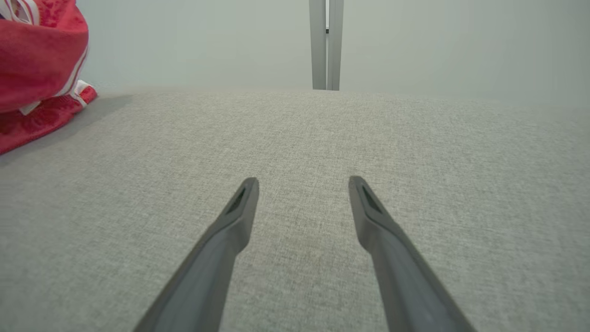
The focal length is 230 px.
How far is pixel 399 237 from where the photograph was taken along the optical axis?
76 mm

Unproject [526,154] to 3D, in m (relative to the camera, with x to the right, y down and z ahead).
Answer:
(0.186, -0.009, 0.175)

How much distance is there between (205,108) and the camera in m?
0.282

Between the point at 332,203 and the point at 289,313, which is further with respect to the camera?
the point at 332,203

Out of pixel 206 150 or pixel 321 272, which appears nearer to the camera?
pixel 321 272

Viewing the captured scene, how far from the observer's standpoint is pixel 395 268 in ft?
0.222

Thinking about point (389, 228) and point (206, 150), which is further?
point (206, 150)

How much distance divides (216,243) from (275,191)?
88 millimetres

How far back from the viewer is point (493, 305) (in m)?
0.098

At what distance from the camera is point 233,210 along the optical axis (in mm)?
88

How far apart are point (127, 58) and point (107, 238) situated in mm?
882

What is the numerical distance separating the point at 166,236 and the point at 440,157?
0.202m

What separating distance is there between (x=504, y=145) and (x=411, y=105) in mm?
98

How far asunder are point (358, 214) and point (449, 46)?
0.571 m

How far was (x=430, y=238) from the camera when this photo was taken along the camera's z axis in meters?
0.124

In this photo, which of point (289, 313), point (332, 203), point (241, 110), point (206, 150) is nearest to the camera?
point (289, 313)

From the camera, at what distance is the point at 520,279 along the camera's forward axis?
10.4 centimetres

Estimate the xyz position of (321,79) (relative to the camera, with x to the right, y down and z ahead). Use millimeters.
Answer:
(74, -235, 620)

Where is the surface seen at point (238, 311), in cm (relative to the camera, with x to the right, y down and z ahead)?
(-2.6, 6.8, 10.5)

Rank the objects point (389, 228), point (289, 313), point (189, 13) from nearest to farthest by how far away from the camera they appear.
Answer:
point (389, 228) → point (289, 313) → point (189, 13)

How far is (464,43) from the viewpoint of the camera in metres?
0.468

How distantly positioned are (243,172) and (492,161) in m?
0.192

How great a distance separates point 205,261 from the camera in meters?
0.065
